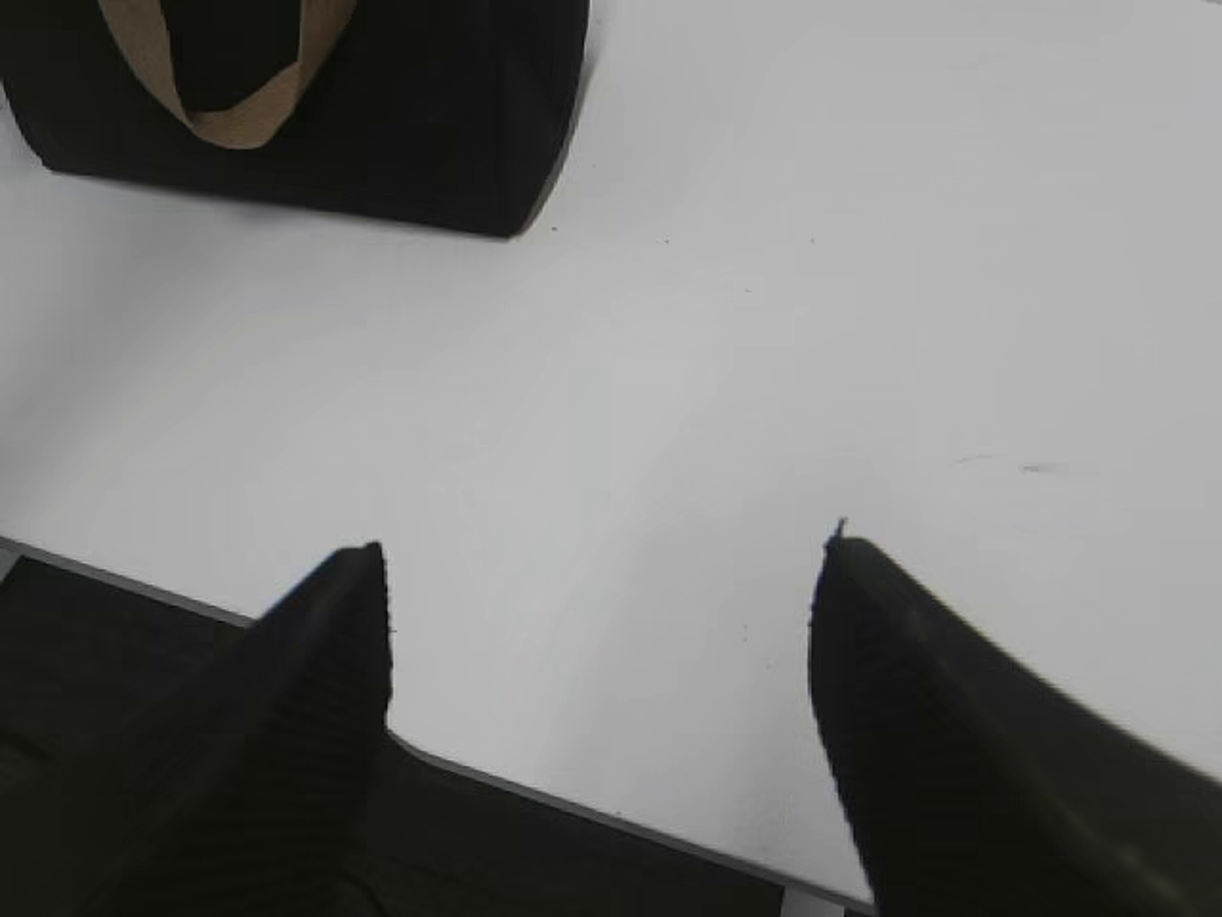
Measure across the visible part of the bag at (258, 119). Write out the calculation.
Actual size ≈ 27.4 cm
Edge pixels: (14, 119), (573, 119)
Size in pixels = 573 − 14 = 559 px
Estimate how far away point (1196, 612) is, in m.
0.333
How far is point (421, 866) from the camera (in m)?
1.027
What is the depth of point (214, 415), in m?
0.387
